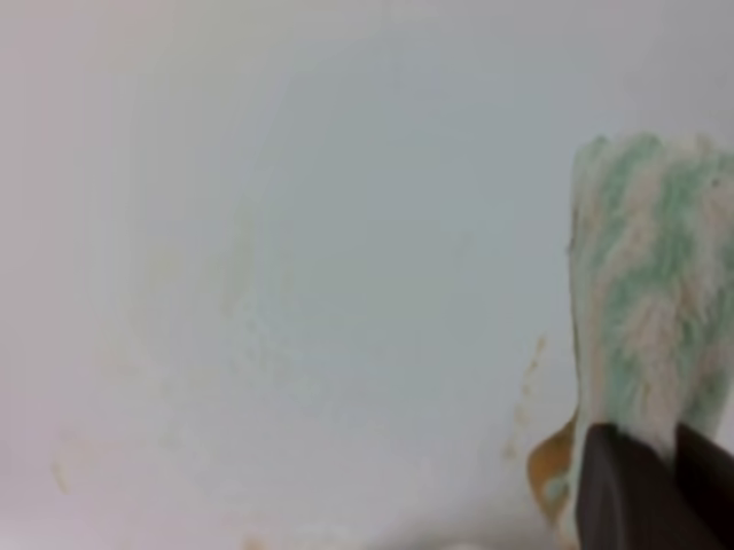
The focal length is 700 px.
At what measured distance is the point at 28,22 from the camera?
295mm
